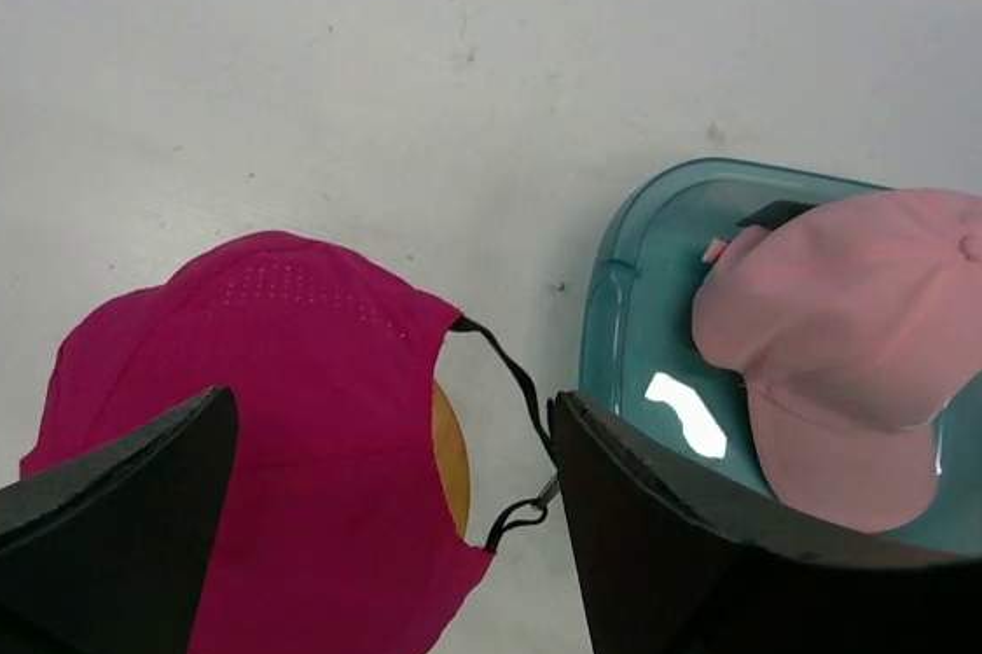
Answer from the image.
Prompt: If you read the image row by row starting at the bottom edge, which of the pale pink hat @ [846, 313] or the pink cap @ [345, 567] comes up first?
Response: the pink cap

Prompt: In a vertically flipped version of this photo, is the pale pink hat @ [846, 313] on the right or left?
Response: right

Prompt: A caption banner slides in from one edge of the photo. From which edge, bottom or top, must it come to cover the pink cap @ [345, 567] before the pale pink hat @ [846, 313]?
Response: bottom

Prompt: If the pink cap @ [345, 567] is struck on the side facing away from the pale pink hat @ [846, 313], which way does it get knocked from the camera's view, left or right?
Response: right

